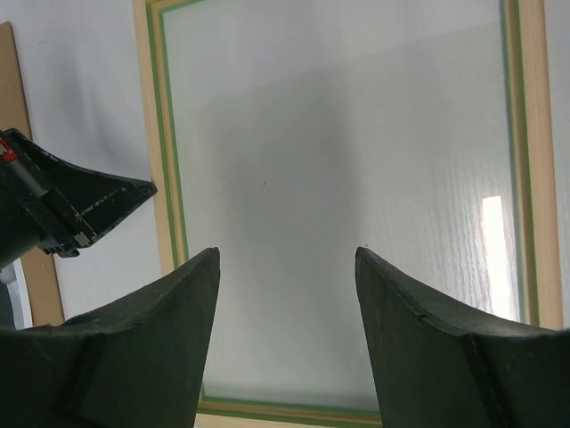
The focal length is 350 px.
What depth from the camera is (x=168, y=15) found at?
14.44 inches

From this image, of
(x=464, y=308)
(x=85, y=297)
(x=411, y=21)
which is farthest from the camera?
(x=85, y=297)

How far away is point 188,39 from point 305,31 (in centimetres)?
12.3

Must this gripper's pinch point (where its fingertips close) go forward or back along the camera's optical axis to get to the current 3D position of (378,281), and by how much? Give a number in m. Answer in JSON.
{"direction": "back", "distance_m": 0.040}

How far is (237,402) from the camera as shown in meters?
0.360

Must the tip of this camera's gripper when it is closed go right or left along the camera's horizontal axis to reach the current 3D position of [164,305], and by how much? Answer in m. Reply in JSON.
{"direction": "left", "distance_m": 0.028}

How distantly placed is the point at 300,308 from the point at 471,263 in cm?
16.1

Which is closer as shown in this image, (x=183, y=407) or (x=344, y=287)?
(x=183, y=407)

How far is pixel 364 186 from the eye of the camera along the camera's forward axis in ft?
1.046

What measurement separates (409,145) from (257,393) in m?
0.287

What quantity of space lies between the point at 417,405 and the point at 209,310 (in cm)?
7.8

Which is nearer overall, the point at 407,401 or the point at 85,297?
the point at 407,401

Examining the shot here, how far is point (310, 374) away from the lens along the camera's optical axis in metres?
0.340

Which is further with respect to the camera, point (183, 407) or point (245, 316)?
point (245, 316)

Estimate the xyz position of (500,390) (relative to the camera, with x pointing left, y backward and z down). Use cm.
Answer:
(-3.3, -5.1, 2.9)

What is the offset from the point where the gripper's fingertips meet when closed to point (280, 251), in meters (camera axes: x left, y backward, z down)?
(0.001, -0.198, 0.031)

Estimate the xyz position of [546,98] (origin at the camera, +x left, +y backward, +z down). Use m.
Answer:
(-0.201, -0.260, -0.078)

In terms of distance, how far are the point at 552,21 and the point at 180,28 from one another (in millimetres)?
330

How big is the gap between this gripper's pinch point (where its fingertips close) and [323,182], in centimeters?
19.0

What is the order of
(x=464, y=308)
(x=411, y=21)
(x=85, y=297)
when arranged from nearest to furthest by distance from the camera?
(x=464, y=308), (x=411, y=21), (x=85, y=297)

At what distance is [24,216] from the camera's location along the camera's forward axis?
0.252 metres

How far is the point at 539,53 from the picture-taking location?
10.23 inches

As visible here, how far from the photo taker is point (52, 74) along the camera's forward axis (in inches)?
16.24

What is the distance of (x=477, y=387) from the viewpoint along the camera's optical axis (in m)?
0.056

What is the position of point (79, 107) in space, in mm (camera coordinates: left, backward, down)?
(232, -405, -109)

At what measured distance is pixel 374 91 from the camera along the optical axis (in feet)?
1.021

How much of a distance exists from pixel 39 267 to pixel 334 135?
0.387m
